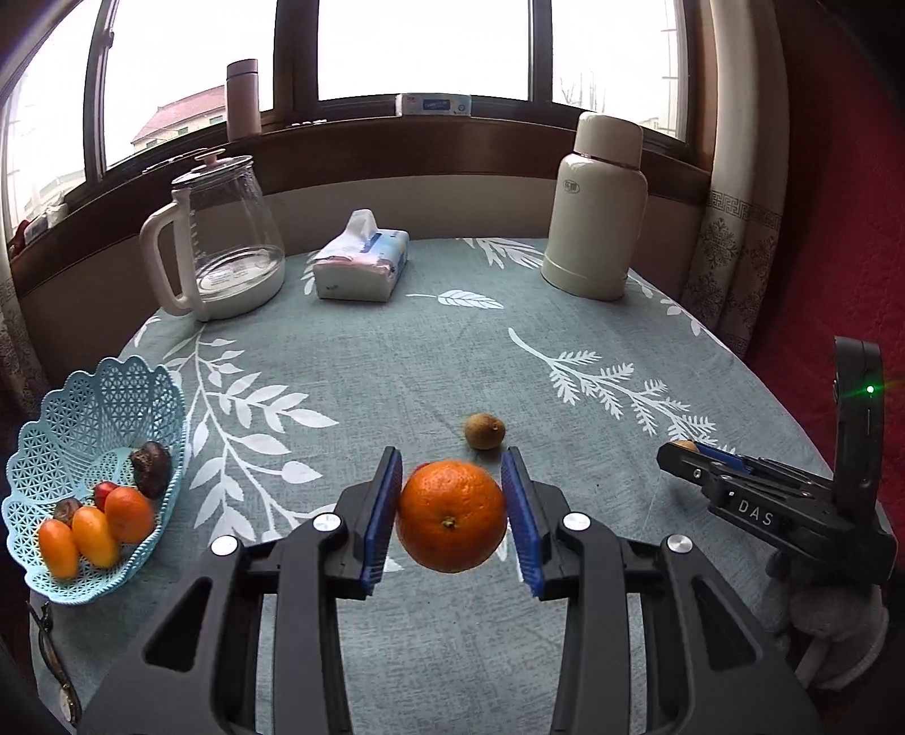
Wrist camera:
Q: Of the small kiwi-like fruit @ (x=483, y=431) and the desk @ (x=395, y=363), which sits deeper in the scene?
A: desk
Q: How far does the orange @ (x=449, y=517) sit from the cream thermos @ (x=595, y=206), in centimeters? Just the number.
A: 40.4
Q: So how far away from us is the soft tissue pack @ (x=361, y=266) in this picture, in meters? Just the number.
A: 0.372
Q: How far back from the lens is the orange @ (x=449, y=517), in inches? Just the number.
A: 3.7
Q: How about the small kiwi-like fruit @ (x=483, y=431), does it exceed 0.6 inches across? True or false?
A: True.
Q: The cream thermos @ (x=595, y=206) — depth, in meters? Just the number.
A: 0.364
